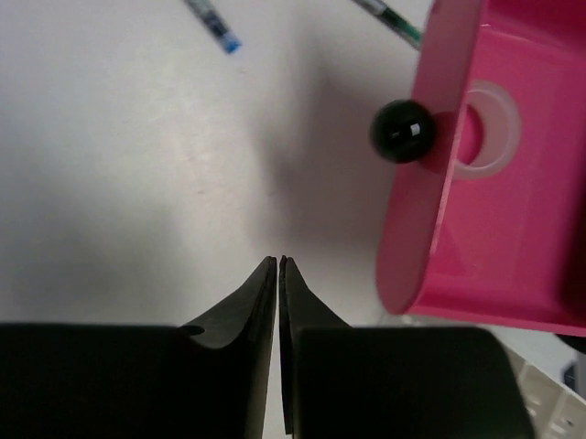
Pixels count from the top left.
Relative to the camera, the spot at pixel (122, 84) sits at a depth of 22 cm.
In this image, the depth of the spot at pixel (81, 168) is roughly 22 cm.
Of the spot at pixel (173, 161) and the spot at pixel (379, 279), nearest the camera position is the spot at pixel (379, 279).
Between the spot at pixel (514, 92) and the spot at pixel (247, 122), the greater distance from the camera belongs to the spot at pixel (247, 122).
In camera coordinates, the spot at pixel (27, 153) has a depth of 21 cm.
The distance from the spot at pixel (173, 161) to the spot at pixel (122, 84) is 6 cm.
